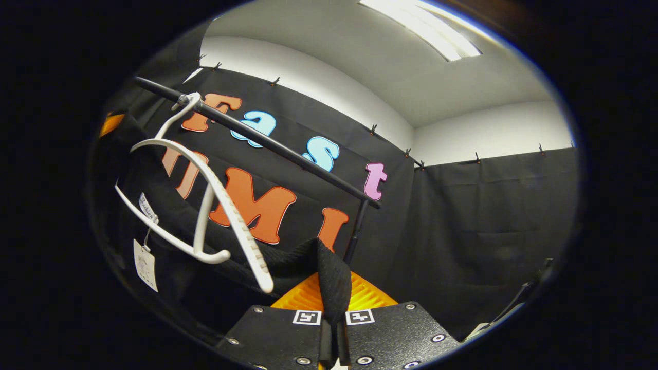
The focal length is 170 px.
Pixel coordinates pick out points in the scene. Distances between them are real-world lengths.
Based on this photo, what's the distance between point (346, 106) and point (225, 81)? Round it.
51 in
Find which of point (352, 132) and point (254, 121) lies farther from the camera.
point (352, 132)
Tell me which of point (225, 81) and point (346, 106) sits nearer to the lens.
point (225, 81)
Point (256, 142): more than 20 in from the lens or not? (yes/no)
no
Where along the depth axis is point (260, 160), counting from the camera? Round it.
32 in
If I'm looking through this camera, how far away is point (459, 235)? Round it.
31 in
